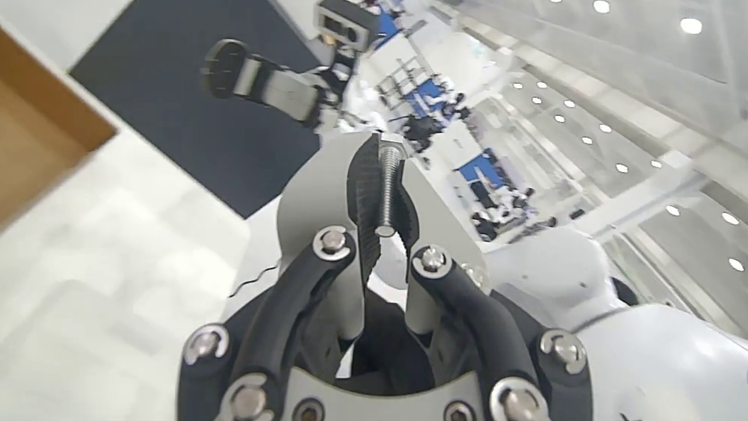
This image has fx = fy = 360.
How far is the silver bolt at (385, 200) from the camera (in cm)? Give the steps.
Physical size: about 3.3 cm
Edges: (382, 236), (392, 146)
Size in pixels = sqrt((392 - 382)^2 + (236 - 146)^2) = 91 px
Distance from the camera = focal length * physical size / size in pixels = 360 * 3.3 / 91 = 13.1 cm
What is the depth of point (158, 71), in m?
1.094
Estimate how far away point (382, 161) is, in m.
0.130
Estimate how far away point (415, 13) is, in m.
7.284
